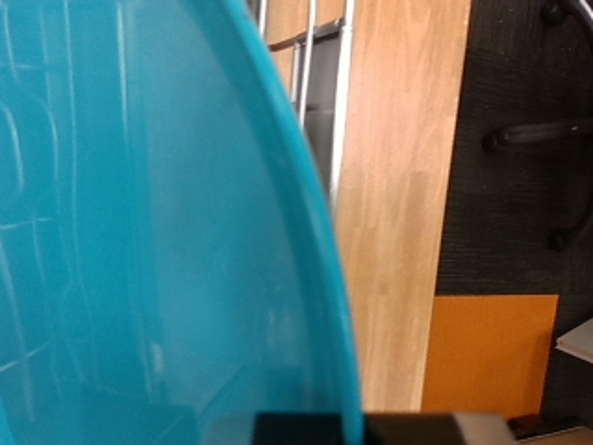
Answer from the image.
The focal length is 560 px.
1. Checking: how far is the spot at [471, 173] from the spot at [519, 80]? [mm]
263 mm or so.
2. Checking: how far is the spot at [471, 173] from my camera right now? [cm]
I'd estimate 140.7 cm.
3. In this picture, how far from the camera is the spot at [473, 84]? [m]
Close to 1.370 m.
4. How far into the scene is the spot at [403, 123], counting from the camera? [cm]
I'd say 43.8 cm.
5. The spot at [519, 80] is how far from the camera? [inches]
56.0 in, roughly.
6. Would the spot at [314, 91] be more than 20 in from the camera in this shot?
nope
